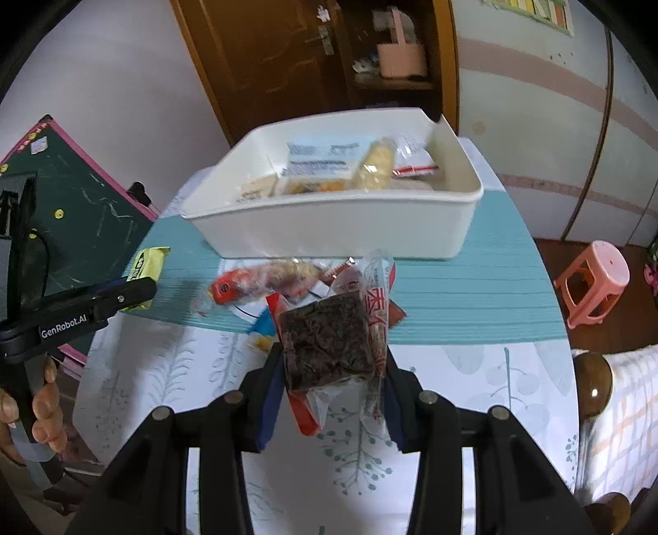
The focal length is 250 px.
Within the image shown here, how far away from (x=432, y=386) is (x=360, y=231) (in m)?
0.15

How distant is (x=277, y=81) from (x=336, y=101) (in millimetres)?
364

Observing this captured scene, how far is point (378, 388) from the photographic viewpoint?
99 mm

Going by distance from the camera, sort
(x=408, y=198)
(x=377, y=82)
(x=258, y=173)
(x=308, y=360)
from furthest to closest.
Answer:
(x=377, y=82) → (x=258, y=173) → (x=408, y=198) → (x=308, y=360)

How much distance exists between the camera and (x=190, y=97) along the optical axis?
38.84 inches

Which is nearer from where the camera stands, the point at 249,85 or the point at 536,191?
the point at 536,191

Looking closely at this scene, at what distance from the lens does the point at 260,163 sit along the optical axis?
0.39m

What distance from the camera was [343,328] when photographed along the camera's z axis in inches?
4.28

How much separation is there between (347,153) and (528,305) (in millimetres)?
304

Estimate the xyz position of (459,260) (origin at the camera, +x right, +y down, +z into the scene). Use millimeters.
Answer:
(134, -24, 234)

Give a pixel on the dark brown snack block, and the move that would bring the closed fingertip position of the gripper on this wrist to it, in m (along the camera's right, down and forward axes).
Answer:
[329, 342], offset (-0.001, -0.011, -0.023)

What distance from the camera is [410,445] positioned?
0.06 metres

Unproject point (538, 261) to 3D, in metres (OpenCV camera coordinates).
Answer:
(0.235, -0.025, 0.210)

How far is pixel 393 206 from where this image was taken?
18.9 cm

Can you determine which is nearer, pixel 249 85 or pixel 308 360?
pixel 308 360

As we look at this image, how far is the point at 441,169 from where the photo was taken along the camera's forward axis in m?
0.29

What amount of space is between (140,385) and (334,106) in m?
1.52

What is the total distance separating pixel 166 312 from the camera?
0.912 ft
